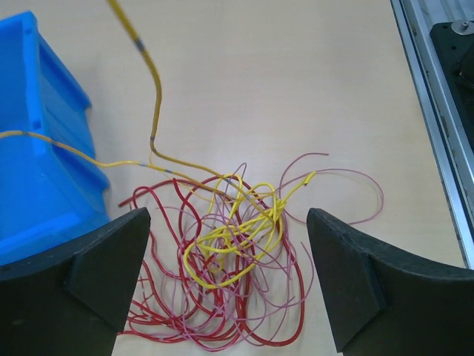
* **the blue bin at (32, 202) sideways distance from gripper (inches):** left 9.1
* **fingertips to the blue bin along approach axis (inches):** 4.3
